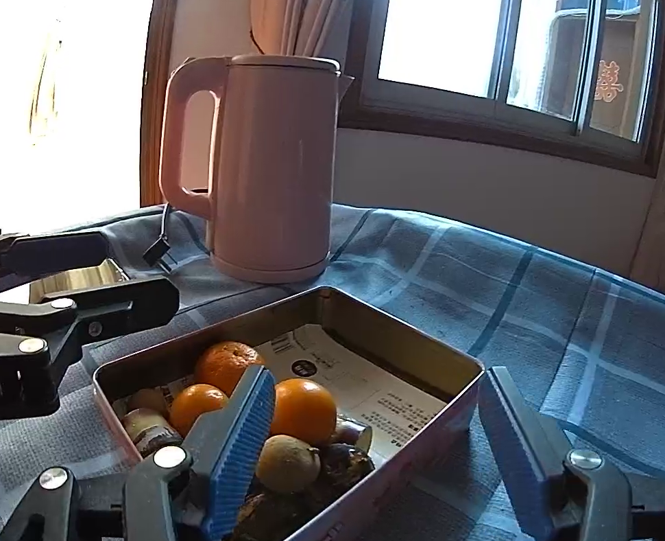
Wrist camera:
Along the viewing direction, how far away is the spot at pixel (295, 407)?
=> 19.3 centimeters
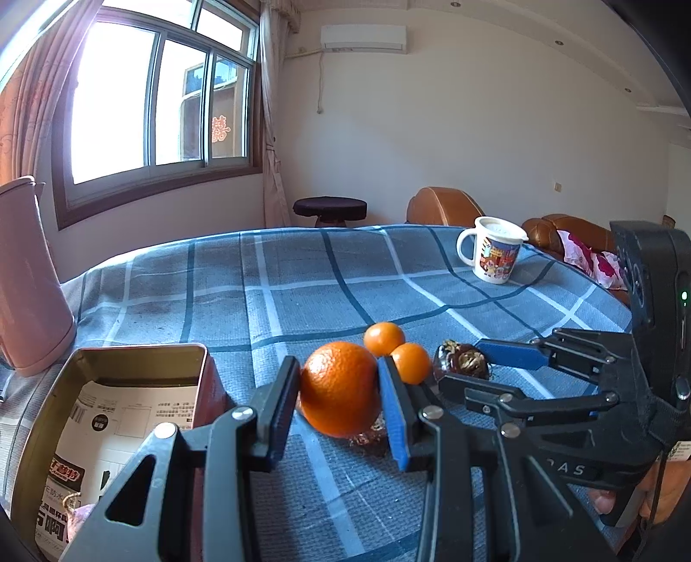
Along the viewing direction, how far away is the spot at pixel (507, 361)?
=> 15.6 centimeters
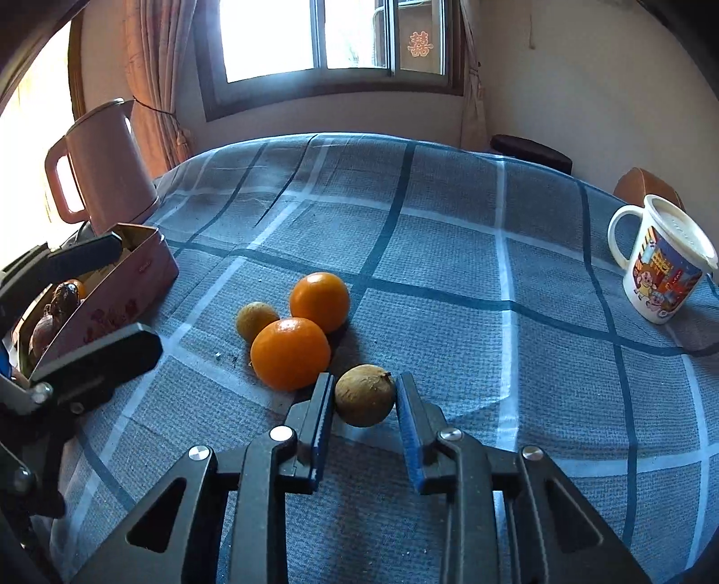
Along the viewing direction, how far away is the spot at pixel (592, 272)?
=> 19.9 centimeters
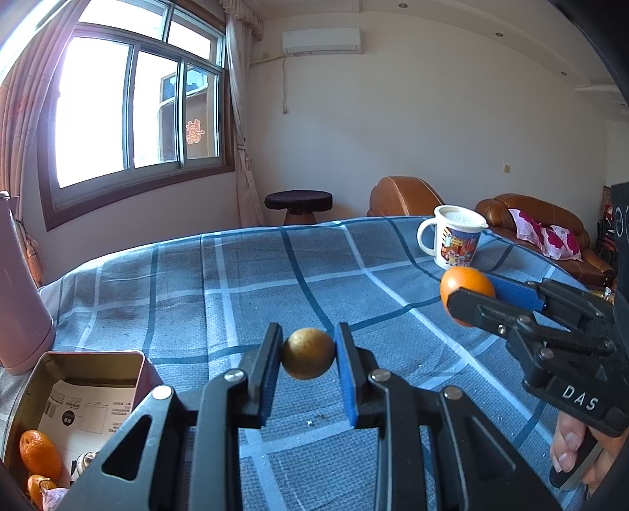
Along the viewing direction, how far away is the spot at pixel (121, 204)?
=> 94.8 centimeters
